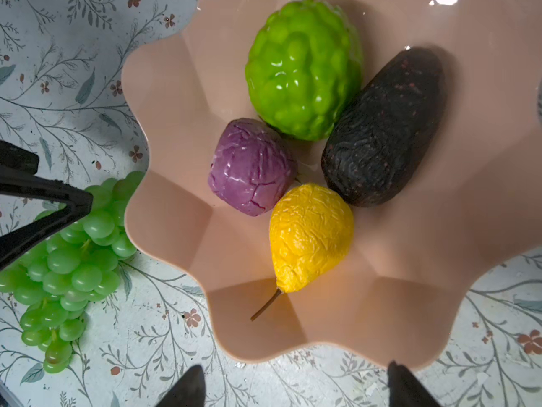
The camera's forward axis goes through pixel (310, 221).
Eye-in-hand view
Express the dark avocado's location in a fingertip-centered frame whose axes match the camera (x forward, y left, z up). Units: inches. -> 2.2, -1.8, 3.8
